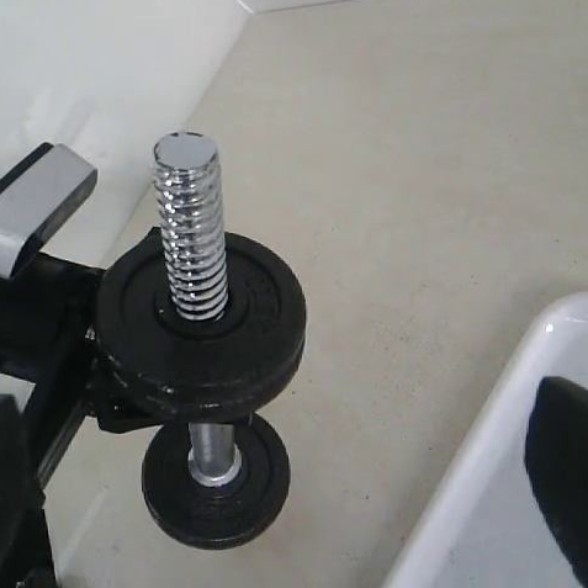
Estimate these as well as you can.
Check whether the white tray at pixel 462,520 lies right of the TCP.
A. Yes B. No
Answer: A
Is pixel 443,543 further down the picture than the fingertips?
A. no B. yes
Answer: B
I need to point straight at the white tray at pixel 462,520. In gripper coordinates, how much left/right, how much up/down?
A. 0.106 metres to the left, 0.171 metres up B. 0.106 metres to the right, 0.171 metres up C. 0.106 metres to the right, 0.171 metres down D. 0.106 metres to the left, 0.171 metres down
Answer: C
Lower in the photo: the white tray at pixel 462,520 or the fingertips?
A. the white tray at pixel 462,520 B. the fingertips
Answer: A
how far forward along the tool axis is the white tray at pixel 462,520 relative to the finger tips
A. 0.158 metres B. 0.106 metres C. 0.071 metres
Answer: A
